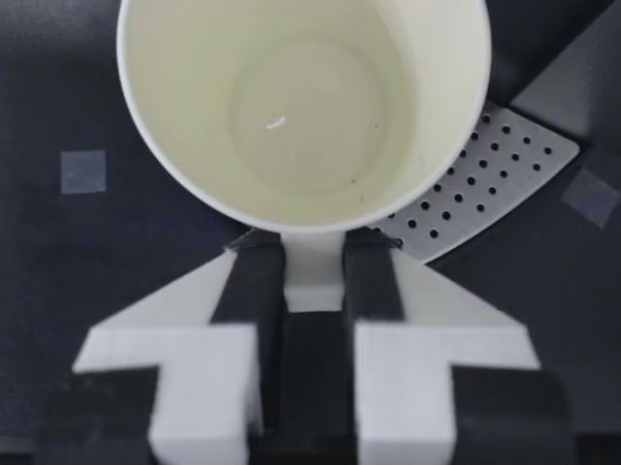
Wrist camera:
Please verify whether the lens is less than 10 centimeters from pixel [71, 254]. nope
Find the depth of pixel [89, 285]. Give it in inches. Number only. 10.1
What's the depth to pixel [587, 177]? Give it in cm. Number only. 27.8
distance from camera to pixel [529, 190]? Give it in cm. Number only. 24.1
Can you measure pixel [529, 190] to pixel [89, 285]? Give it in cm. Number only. 18.1
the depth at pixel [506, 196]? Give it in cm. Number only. 24.0
